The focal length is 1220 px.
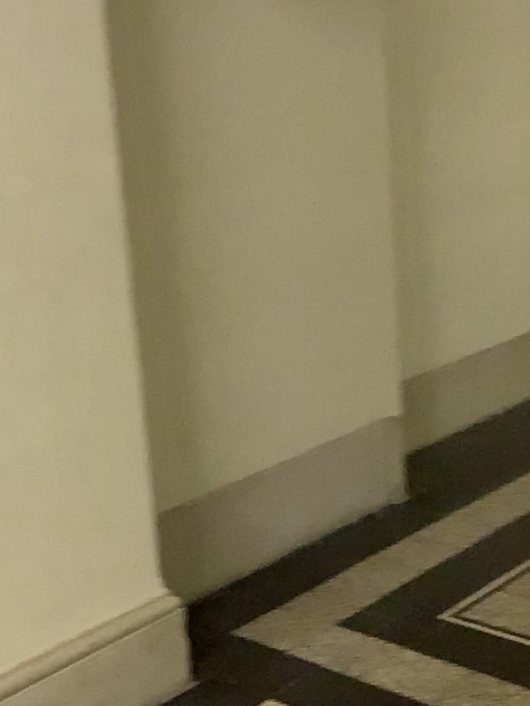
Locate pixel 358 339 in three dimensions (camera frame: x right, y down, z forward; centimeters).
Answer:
(30, -5, 403)

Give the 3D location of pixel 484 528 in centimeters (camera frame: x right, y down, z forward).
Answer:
(70, 56, 393)

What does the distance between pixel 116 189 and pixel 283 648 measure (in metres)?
1.28

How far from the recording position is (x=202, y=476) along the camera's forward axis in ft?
11.7

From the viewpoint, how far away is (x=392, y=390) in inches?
169

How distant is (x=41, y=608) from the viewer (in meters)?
2.75

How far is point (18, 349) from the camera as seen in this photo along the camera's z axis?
8.60 feet

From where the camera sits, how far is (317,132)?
12.4 ft

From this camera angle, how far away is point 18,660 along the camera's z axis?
269 cm

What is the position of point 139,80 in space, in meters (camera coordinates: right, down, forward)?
(-0.33, -0.72, 3.25)

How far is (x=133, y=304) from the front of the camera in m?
3.31

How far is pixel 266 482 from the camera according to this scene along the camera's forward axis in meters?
3.77

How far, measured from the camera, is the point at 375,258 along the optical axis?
401 centimetres
